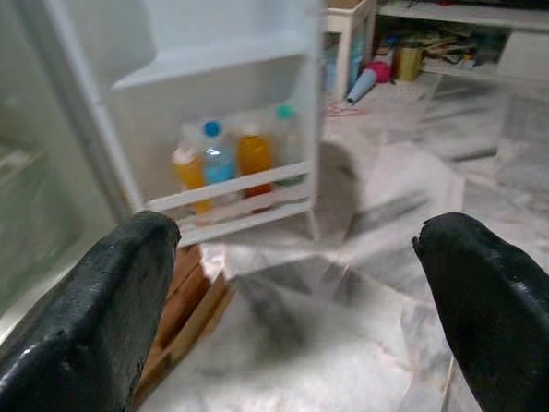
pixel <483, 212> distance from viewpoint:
114 cm
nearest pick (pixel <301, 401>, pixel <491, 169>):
pixel <301, 401>
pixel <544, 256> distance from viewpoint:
101 cm
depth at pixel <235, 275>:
100 cm
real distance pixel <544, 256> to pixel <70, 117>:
117 cm
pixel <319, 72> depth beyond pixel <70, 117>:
11 cm
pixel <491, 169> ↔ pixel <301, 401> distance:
102 cm
